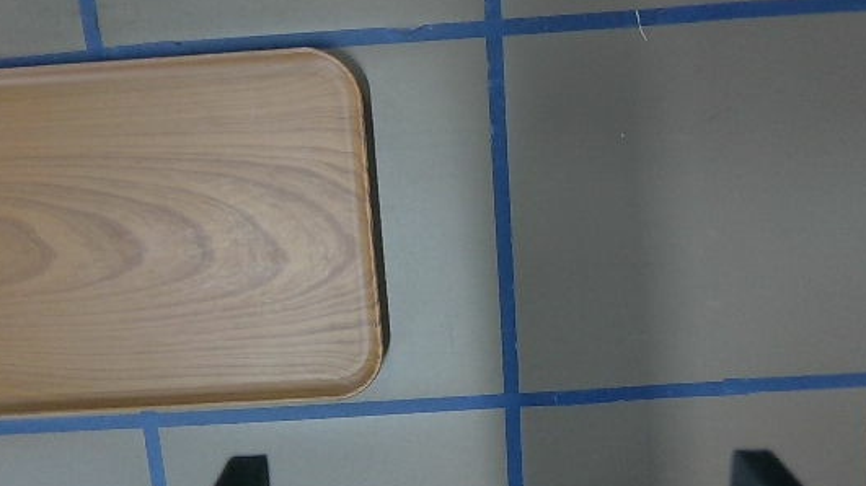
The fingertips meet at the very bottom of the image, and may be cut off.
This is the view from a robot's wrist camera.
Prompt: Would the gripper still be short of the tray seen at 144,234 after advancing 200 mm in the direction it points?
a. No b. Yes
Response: b.

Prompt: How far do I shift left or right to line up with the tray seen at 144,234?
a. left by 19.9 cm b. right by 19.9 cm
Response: a.

